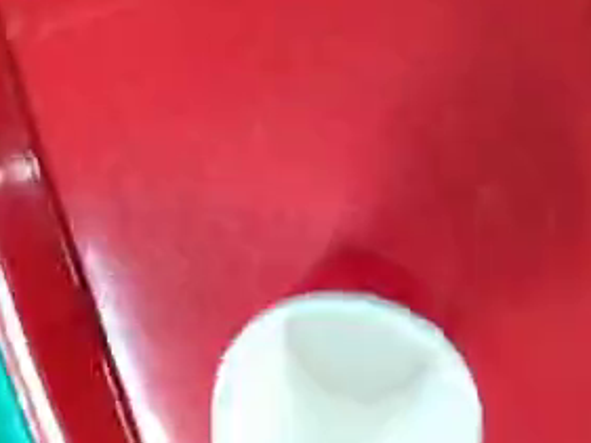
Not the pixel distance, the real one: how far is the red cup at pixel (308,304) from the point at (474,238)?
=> I don't see any red cup in this image.
I'd like the distance from the camera to the flat red plastic tray at pixel (341,45).
=> 0.294 m
Checking: how far is the point at (549,297) from my camera right now?
=> 0.301 m
